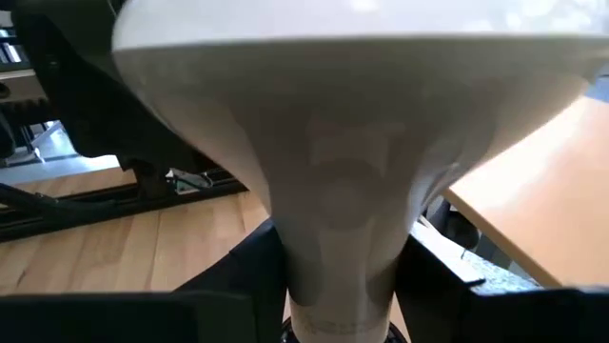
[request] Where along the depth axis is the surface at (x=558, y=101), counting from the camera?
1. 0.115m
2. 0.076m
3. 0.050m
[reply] 3.
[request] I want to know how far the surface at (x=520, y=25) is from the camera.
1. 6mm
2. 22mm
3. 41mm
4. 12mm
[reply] 3.
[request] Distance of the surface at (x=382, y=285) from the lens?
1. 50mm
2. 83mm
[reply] 2.
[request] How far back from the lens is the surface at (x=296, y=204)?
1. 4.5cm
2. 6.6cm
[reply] 2.
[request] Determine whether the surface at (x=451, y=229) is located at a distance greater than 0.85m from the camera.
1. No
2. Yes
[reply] 1.
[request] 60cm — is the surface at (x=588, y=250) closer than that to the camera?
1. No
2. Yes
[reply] 2.
